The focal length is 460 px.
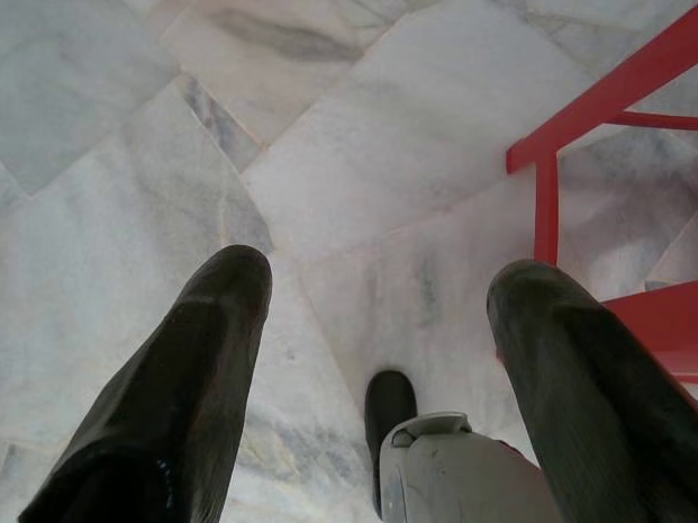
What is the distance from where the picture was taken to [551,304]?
0.080 meters

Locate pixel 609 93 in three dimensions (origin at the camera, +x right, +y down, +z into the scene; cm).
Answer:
(25.5, -16.4, 44.4)

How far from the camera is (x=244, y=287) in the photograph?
87 millimetres

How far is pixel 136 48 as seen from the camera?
744 millimetres

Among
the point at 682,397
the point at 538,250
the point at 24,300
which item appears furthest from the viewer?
the point at 24,300

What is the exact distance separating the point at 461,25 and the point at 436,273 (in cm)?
40.9

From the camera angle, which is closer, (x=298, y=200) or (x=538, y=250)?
(x=538, y=250)

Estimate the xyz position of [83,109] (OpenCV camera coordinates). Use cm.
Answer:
(-42.8, -24.5, 73.3)

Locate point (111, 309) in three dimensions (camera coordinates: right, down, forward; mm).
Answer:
(-356, 73, 684)

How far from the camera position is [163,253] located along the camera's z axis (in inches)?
27.20

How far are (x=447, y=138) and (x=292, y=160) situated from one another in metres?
0.239

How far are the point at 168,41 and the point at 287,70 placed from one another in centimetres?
20.5

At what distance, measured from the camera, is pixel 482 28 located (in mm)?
731

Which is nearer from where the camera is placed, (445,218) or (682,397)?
(682,397)

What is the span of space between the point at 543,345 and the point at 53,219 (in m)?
0.806

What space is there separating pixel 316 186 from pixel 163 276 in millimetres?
266

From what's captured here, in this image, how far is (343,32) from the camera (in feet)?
2.420

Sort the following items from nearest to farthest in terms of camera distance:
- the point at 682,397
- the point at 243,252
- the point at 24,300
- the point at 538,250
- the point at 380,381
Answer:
the point at 682,397
the point at 243,252
the point at 538,250
the point at 380,381
the point at 24,300

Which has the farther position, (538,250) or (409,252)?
(409,252)

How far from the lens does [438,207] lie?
680 millimetres

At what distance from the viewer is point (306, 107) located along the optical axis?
716 millimetres

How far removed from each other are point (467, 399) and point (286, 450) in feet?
0.861

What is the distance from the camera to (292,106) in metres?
0.717
